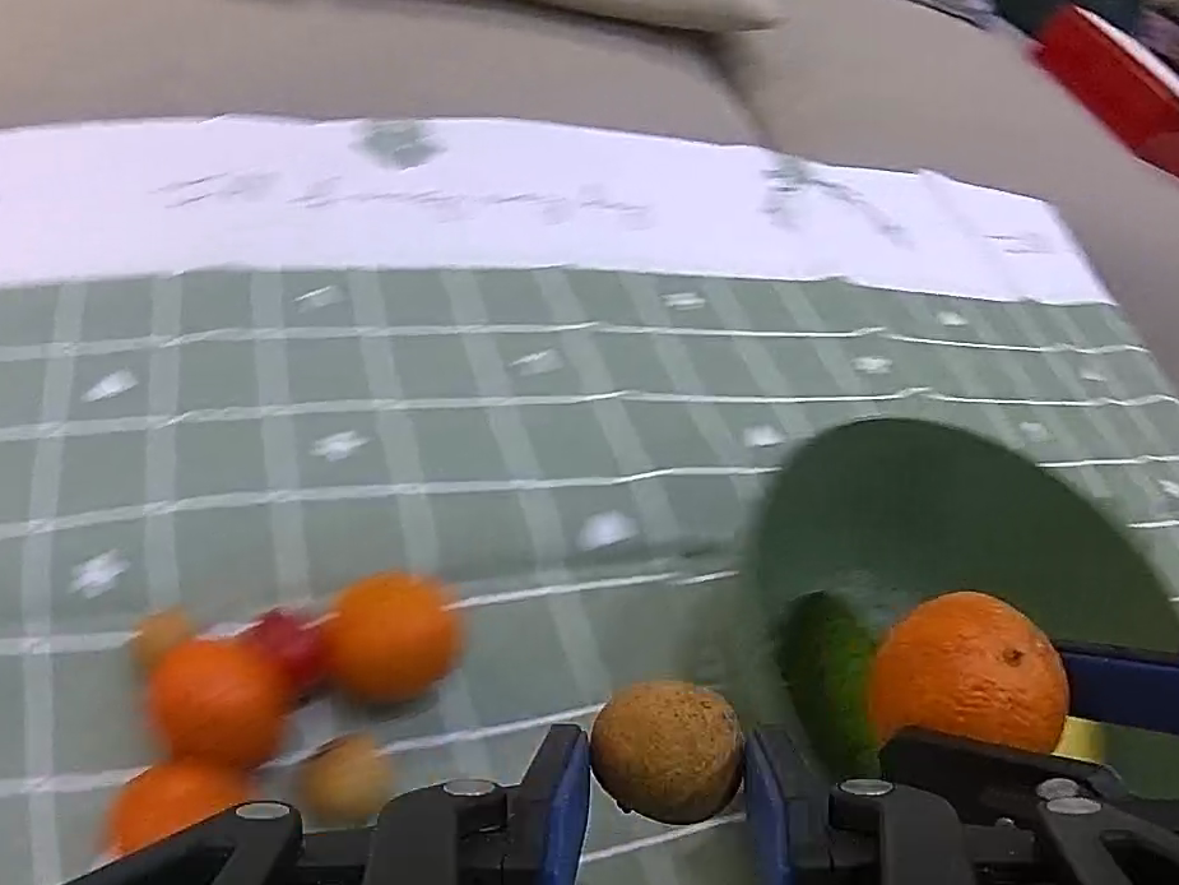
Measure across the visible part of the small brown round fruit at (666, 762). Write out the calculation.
Real size ≈ 2.3 cm
Endpoints: (666, 680), (666, 824)
Size in pixels = 824 - 680 = 144 px
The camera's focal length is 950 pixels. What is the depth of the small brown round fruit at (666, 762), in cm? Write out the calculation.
Distance from the camera = focal length * real size / size in pixels = 950 * 2.3 / 144 = 15.2 cm
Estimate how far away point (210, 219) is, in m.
0.42
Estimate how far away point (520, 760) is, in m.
0.30
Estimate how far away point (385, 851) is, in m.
0.09
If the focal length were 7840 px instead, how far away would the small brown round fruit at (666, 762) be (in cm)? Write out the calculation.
Distance from the camera = focal length * real size / size in pixels = 7840 * 2.3 / 144 = 125.2 cm
